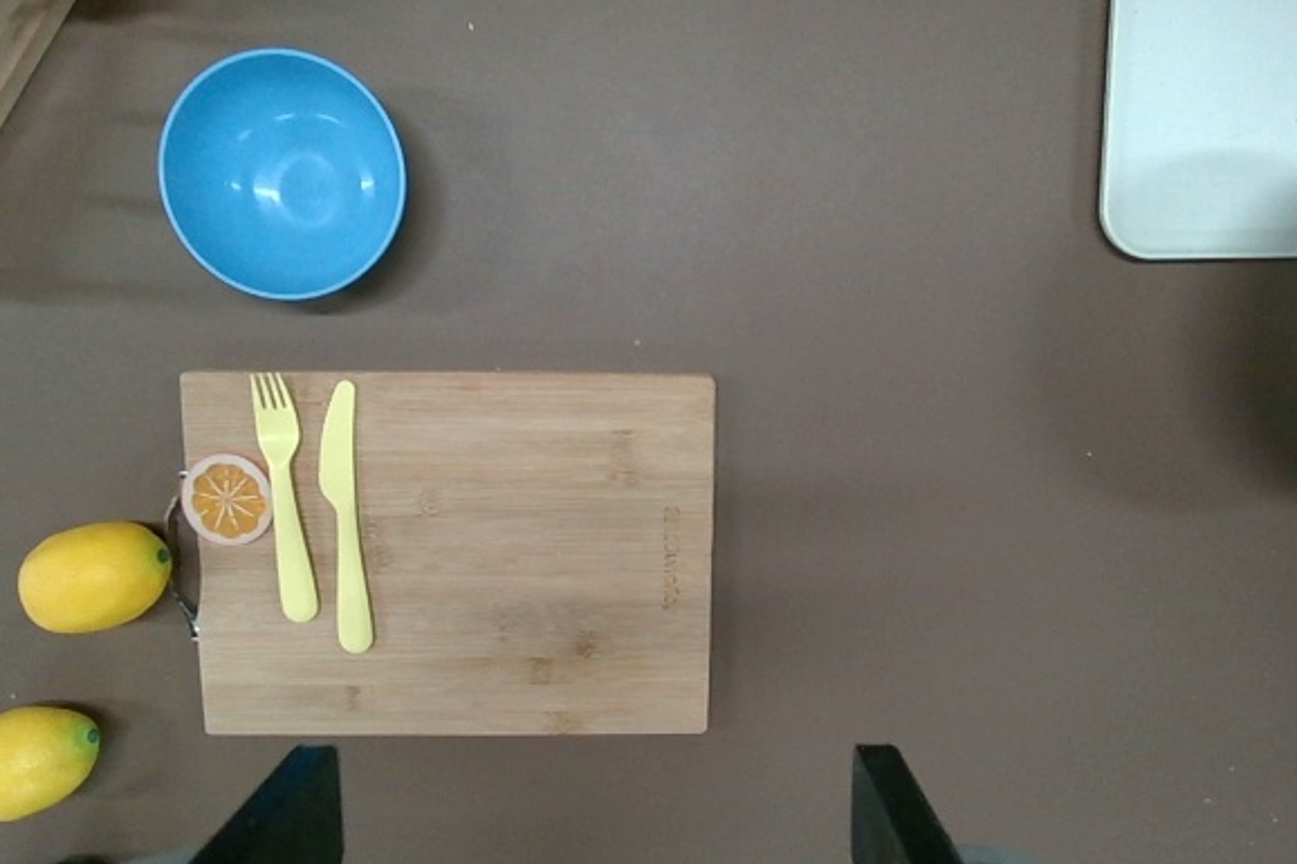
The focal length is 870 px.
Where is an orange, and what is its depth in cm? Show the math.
Position in the image: (225, 488)
Opposite edges: (226, 454), (226, 544)
Size in the image = 544 - 454 = 90 px
True size ≈ 5.7 cm
Distance from the camera = focal length * true size / size in the image = 870 * 5.7 / 90 = 55.1 cm
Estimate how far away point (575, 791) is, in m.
0.595
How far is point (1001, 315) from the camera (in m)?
0.560
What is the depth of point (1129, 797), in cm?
61.1
